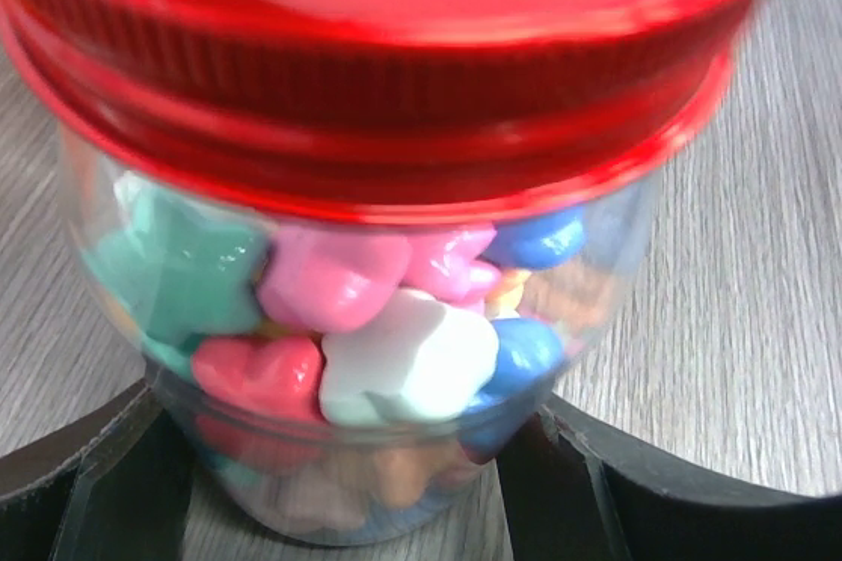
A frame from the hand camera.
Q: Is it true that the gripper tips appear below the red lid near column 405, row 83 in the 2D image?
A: yes
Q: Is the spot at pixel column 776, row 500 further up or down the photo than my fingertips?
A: down
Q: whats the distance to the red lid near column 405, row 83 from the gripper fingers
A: 10.9 cm
